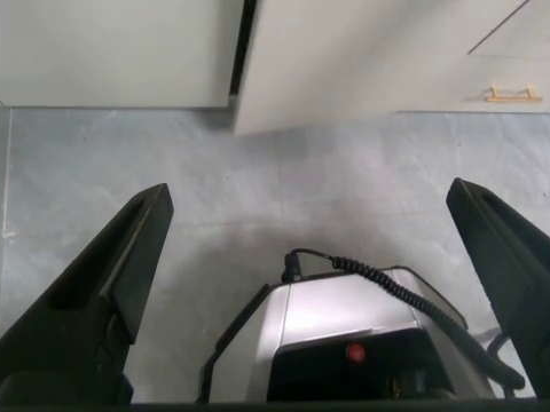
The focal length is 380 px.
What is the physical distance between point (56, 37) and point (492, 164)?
102.9 centimetres

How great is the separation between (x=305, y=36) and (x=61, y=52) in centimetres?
36.9

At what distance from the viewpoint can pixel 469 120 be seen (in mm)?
1028

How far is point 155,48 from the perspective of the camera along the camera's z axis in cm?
58.5

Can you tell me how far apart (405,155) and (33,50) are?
805 mm

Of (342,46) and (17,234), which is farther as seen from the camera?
(17,234)

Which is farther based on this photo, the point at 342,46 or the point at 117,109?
the point at 117,109

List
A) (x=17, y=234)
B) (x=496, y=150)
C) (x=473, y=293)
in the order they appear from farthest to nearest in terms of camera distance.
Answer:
(x=496, y=150) > (x=473, y=293) > (x=17, y=234)

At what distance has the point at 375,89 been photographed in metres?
0.780

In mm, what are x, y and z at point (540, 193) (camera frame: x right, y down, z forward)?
(742, -34, 1020)

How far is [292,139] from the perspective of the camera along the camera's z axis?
2.972ft

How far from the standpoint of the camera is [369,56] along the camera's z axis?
0.666 metres

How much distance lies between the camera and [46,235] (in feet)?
2.470

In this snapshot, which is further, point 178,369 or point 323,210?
point 323,210

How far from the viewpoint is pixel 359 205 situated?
900 mm

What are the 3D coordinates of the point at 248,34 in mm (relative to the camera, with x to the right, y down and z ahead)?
(-41, -268, 589)

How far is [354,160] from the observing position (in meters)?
0.928

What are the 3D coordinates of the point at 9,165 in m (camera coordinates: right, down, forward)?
(-0.534, -0.082, 0.766)

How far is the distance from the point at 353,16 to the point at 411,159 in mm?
496

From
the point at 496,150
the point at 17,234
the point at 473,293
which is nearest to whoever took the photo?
the point at 17,234

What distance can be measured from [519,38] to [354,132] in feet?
1.279

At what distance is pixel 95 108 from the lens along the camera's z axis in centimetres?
75.1

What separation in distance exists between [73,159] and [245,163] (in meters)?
0.363
